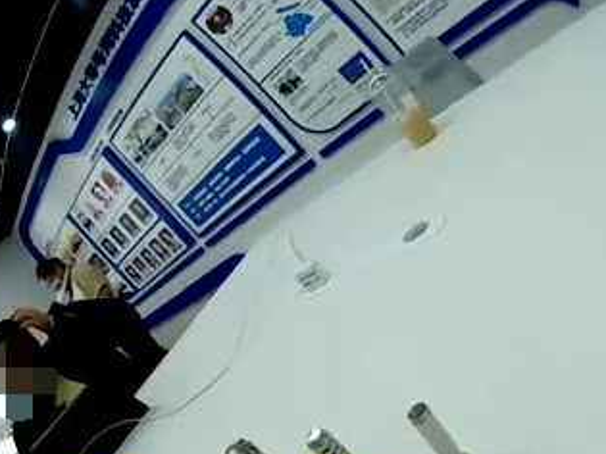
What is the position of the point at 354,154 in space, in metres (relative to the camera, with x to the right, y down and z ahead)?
(0.317, -0.431, 2.389)

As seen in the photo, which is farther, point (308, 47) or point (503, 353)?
point (308, 47)

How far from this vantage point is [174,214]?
309.1 centimetres

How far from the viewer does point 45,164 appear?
10.733ft

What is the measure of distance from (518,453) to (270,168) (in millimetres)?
2512

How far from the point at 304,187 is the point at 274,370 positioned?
219.2cm

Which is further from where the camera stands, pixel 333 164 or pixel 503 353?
pixel 333 164

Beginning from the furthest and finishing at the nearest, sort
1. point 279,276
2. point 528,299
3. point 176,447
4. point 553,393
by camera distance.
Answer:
point 279,276, point 176,447, point 528,299, point 553,393

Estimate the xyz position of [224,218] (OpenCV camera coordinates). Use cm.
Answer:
(-58.0, -6.7, 295.7)

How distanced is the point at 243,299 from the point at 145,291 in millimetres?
3287

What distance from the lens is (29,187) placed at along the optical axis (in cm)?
355.3

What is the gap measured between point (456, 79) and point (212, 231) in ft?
7.021

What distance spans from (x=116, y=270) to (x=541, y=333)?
4069mm

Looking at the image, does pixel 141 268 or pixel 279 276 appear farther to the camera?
pixel 141 268

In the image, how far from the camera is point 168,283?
11.723ft

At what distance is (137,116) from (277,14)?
1.301 m

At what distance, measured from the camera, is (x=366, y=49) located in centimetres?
201.2

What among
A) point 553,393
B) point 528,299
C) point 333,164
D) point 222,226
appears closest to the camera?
point 553,393

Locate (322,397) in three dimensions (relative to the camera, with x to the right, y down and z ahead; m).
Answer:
(0.022, 0.156, 0.352)

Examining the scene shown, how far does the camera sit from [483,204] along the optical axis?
0.439 metres

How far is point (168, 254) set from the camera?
335.6 cm

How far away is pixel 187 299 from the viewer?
3616 mm

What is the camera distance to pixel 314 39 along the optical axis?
6.777 feet
